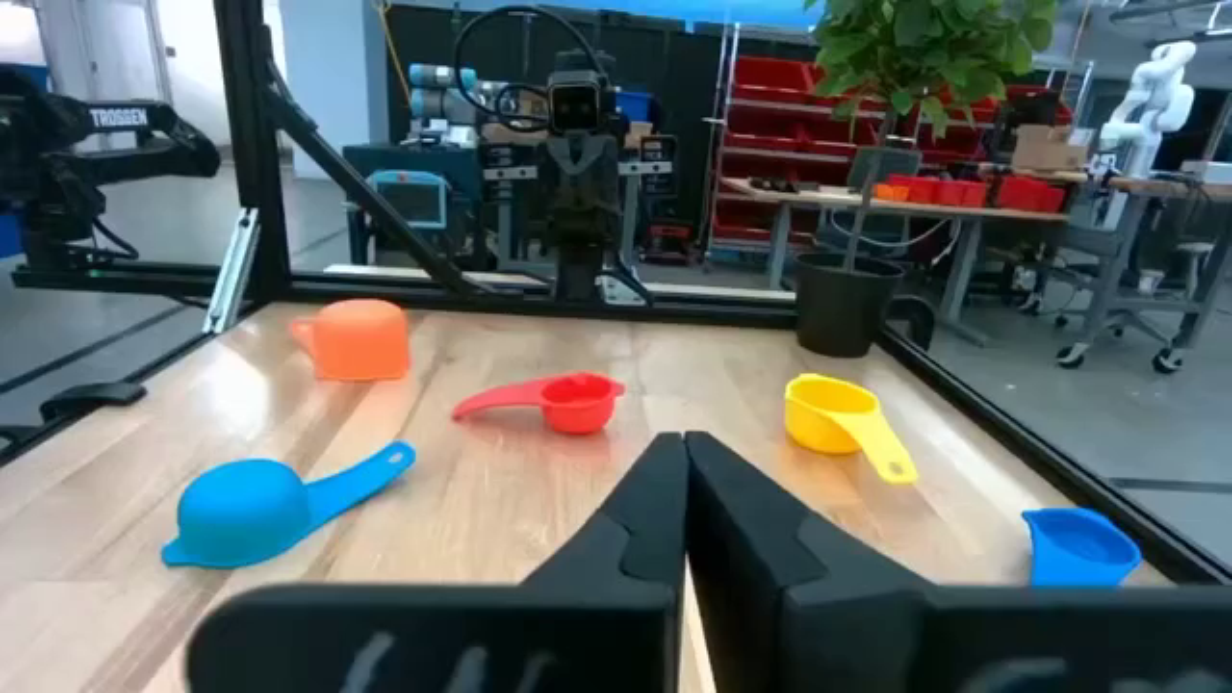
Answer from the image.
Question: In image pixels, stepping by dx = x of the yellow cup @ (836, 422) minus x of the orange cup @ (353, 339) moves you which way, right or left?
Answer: Right

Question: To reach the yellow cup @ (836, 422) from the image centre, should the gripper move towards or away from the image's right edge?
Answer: Towards

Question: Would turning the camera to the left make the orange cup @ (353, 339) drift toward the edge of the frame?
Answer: No

